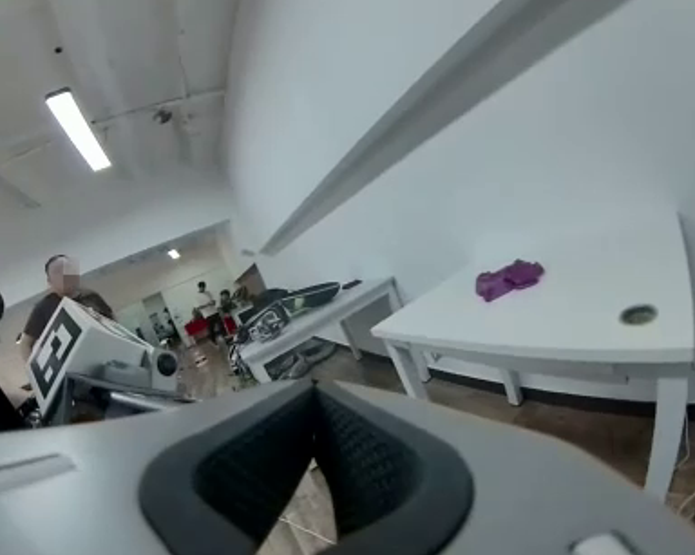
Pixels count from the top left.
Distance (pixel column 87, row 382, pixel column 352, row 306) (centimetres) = 145
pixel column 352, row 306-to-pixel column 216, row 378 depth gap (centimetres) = 193
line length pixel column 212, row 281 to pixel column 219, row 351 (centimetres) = 141
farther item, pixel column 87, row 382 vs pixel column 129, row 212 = pixel column 129, row 212
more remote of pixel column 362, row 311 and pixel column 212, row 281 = pixel column 212, row 281
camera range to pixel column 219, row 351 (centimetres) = 470
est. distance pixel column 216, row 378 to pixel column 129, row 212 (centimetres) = 263
